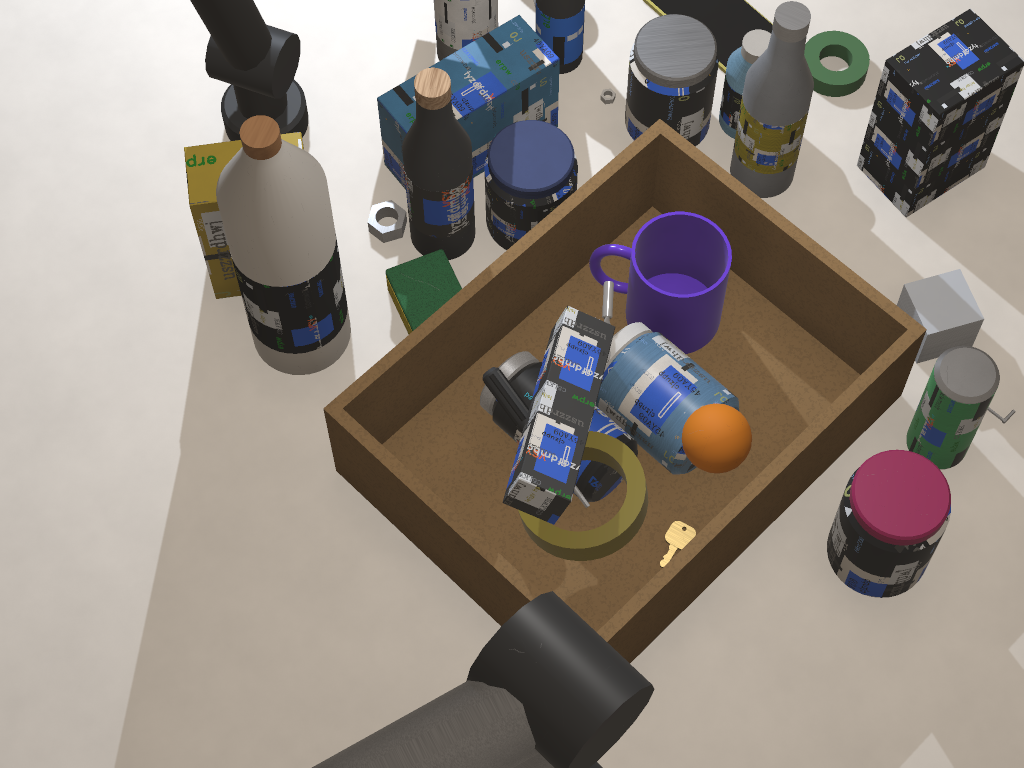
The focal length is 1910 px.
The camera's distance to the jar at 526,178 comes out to 5.4 feet.
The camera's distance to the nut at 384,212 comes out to 5.8 feet.
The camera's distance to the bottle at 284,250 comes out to 5.0 feet.
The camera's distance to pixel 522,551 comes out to 5.3 feet.
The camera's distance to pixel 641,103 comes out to 5.7 feet.
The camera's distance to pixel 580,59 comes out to 6.1 feet.
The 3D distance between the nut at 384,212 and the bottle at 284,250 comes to 0.9 feet.
